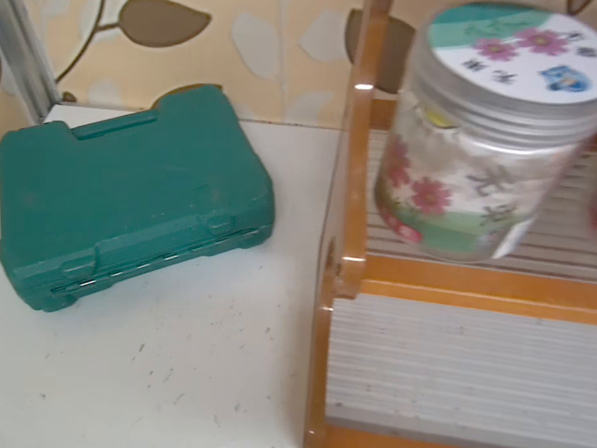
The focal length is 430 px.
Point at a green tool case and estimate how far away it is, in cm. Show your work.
Position in the image: (146, 190)
Opposite edges: (0, 232), (252, 149)
Span in the image = sqrt((252 - 0)**2 + (232 - 149)**2) = 265 px
Physical span ~ 23.5 cm
Depth = focal length * physical span / span in the image = 430 * 23.5 / 265 = 38.1 cm
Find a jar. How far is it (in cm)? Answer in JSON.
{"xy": [509, 91], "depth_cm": 16.3}
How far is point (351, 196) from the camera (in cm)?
22.7
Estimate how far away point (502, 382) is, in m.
0.350
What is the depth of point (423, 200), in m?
0.211
